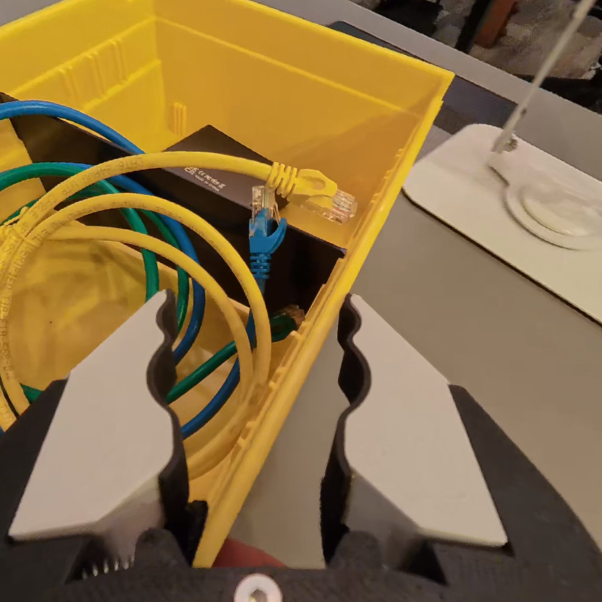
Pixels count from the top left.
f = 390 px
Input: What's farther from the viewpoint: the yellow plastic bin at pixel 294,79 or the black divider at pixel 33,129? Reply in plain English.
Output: Looks like the yellow plastic bin.
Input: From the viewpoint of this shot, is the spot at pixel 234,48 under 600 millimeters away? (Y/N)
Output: Y
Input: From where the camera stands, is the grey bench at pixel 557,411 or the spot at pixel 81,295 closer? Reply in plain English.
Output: The spot at pixel 81,295 is closest.
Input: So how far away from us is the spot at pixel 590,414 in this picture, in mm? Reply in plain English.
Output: Around 251 millimeters.
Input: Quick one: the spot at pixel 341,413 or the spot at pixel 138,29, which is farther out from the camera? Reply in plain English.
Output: It would be the spot at pixel 138,29.
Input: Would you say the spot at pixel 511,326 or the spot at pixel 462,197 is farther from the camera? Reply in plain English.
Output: Probably the spot at pixel 462,197.
